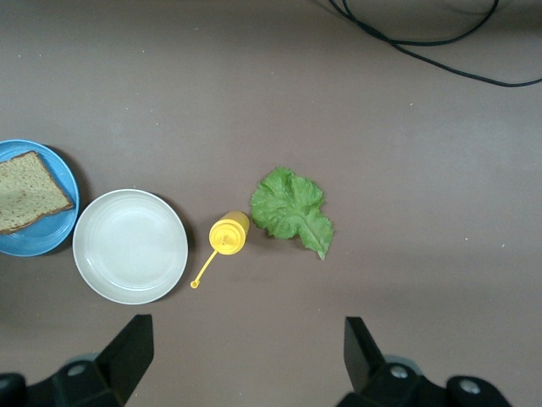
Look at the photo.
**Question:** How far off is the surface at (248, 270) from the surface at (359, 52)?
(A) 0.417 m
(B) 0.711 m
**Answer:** A

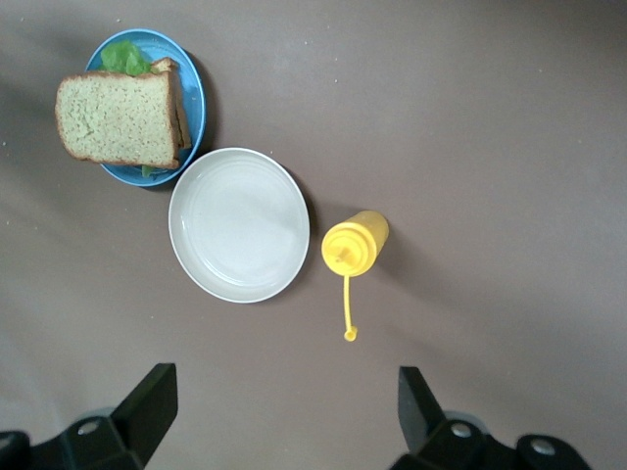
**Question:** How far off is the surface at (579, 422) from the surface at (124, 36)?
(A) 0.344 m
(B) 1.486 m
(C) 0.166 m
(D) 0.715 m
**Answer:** D

